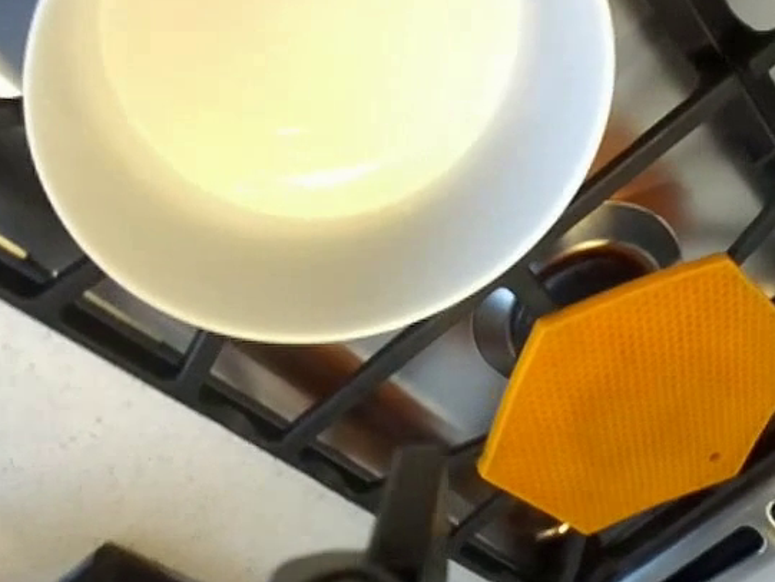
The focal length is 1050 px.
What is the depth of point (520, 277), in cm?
47.6
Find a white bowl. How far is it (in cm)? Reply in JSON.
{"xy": [323, 36], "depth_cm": 36.6}
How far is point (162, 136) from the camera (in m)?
0.363
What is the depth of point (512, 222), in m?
0.382
